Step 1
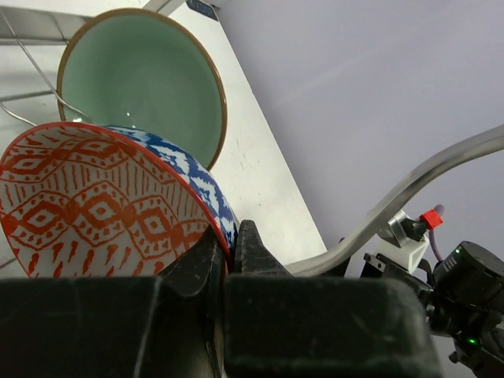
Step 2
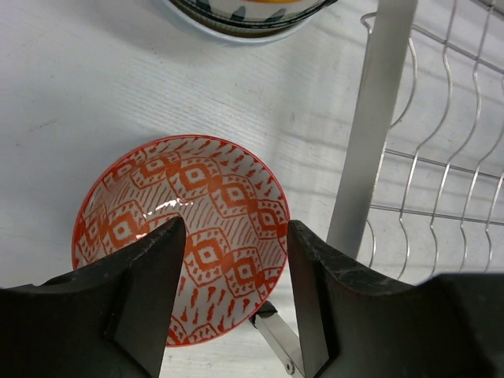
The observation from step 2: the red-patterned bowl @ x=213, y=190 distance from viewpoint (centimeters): 19.4
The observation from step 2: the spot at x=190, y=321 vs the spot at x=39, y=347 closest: spot at x=39, y=347
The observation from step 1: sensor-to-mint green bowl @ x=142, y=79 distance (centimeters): 22.5
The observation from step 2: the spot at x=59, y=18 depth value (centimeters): 17.0
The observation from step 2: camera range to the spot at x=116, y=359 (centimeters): 7.5
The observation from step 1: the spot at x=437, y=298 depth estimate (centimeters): 35.5
